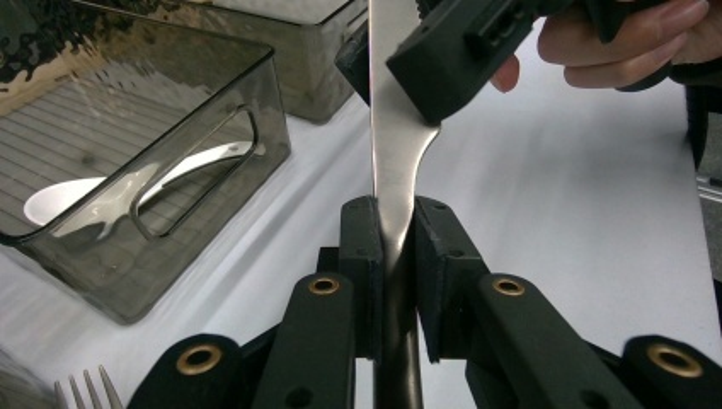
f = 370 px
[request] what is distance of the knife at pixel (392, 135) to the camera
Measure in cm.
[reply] Its depth is about 9.9 cm.
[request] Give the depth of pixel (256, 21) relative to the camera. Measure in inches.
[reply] The camera is 9.6 in from pixel (256, 21).
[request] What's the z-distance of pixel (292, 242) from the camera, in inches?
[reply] 8.5 in, roughly.
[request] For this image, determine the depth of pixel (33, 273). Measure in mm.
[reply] That's 204 mm.
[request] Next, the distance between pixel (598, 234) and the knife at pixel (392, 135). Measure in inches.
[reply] About 7.1 in, straight-line.
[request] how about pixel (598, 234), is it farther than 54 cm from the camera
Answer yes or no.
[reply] no
